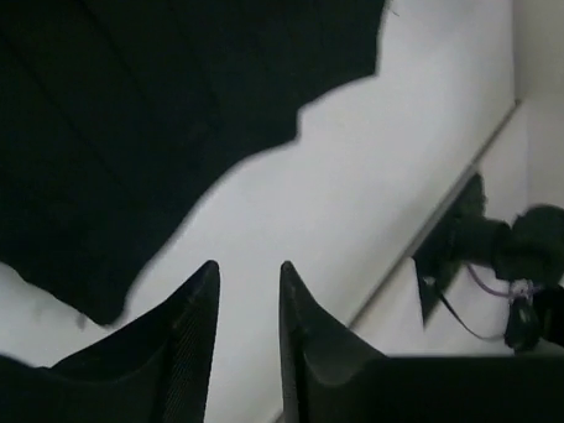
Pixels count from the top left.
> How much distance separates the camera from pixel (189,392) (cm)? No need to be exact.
10 centimeters.
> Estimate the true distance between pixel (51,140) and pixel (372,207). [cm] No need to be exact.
Just about 33 centimeters.
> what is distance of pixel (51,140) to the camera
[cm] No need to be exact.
Depth: 23 centimeters.
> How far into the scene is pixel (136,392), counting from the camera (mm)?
Estimated at 58 millimeters.
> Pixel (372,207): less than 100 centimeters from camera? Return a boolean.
True
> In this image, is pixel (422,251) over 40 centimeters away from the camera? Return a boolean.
True
